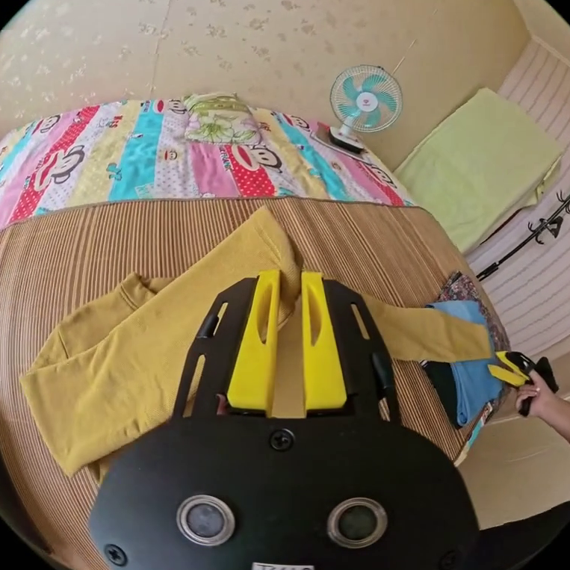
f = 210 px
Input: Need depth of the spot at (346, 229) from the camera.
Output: 61.8 centimetres
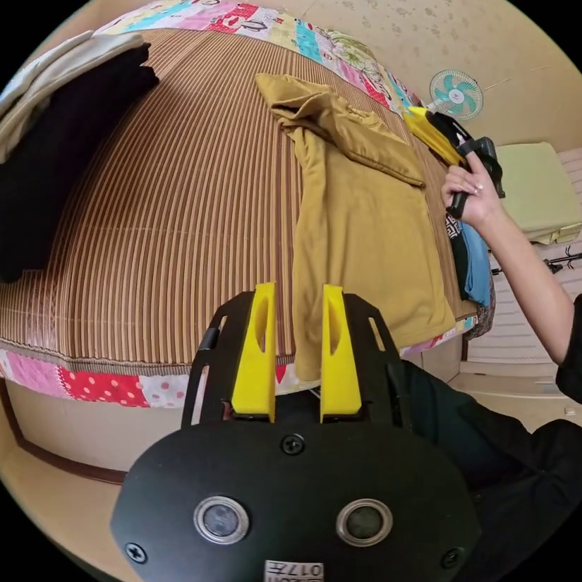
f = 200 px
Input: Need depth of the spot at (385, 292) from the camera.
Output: 38.4 centimetres
